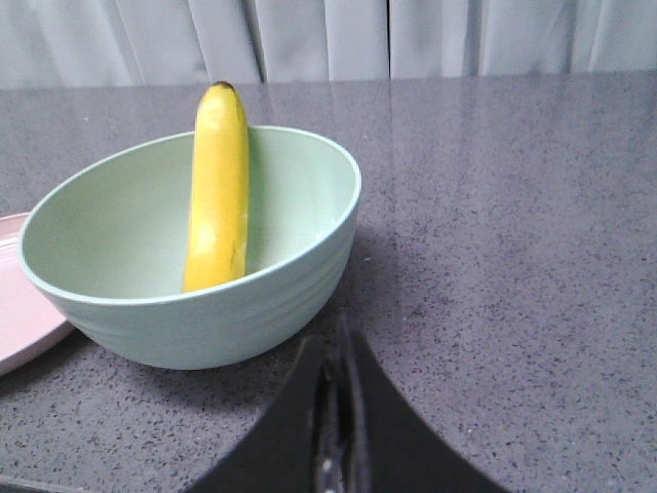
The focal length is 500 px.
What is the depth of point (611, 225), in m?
0.400
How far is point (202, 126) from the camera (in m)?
0.353
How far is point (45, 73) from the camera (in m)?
0.871
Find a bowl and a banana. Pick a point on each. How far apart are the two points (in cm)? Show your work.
Bowl: pixel (104, 240), depth ≈ 35.4 cm
Banana: pixel (216, 261), depth ≈ 32.6 cm
Difference in the image plane ≈ 8.5 cm
Depth difference = 35.4 − 32.6 = 2.8 cm
Straight-line distance = √(difference in the image plane² + depth difference²) = √(8.5² + 2.8²) = 8.9 cm
